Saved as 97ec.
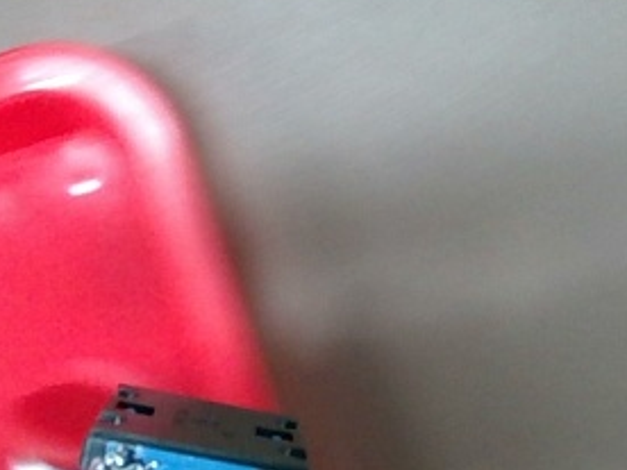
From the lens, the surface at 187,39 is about 25.7 cm away.
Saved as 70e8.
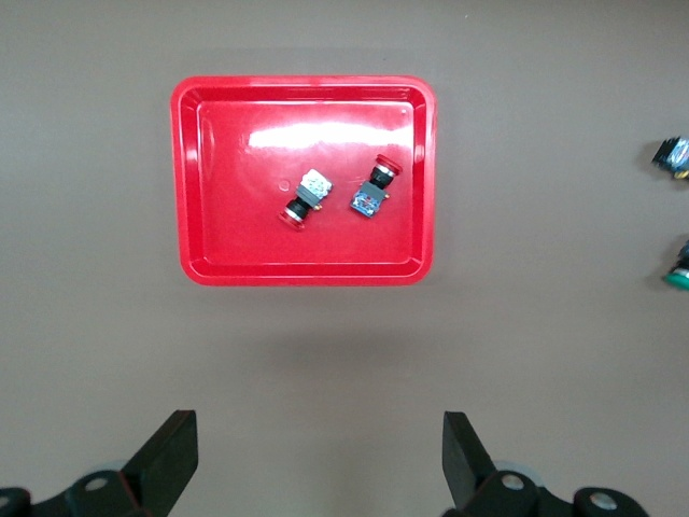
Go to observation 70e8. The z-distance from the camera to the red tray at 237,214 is 56.7 cm.
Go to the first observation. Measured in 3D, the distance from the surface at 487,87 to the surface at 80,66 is 11.5 cm.
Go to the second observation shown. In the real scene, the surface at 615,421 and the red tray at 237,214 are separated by 63.3 cm, point to point.
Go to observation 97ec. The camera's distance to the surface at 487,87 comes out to 25.7 cm.
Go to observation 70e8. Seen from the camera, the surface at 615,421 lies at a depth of 62.2 cm.
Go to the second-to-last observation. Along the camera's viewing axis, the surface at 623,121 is 25.8 cm out.
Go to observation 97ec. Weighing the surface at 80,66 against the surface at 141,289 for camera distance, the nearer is the surface at 80,66.
